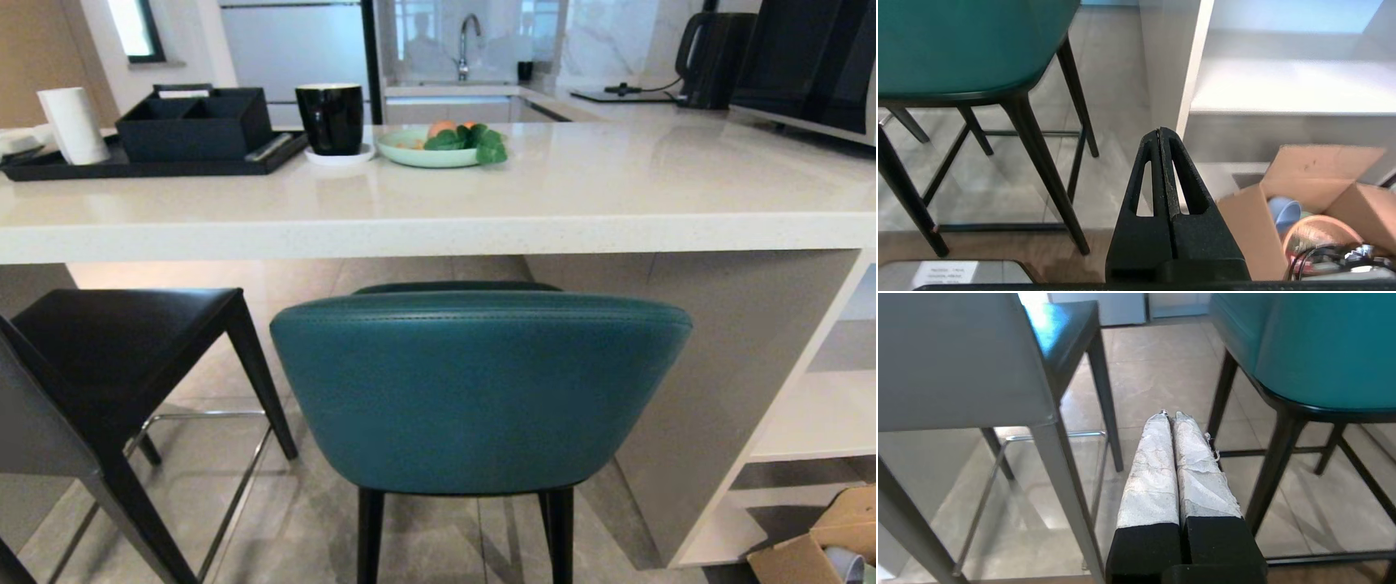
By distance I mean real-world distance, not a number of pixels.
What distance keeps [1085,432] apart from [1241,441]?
587 millimetres

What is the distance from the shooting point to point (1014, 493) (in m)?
0.99

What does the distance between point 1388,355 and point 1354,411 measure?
0.268 ft

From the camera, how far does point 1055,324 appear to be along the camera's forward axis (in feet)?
1.83

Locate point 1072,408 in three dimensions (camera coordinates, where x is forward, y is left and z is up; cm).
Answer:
(136.3, 29.1, 13.6)

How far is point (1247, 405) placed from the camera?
126.6 cm

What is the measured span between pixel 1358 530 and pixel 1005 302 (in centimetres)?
97.5

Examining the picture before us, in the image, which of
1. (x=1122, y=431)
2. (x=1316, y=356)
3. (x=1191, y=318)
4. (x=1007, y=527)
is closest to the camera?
(x=1316, y=356)

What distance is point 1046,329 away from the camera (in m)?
0.53

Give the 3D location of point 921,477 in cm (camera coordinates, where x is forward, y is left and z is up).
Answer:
(90.5, 65.3, -11.9)

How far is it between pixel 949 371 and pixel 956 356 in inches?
0.99

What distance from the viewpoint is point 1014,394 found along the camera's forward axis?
36.6 cm

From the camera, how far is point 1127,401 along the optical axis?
53.63 inches

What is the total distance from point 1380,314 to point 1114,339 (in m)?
1.76

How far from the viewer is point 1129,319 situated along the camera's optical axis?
6.627 feet

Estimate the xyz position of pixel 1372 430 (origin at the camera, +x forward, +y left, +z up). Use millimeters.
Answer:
(1010, -822, 31)

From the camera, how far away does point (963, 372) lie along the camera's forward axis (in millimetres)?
346

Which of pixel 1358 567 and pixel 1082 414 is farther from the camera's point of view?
pixel 1082 414

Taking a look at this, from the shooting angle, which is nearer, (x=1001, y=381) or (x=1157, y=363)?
(x=1001, y=381)

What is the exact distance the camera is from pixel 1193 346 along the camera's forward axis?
1.73 meters

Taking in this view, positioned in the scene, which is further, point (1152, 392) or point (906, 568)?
point (1152, 392)

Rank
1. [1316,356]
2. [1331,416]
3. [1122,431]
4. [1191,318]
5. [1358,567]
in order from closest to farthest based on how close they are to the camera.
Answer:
[1316,356], [1331,416], [1358,567], [1122,431], [1191,318]

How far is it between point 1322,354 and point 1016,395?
0.35m
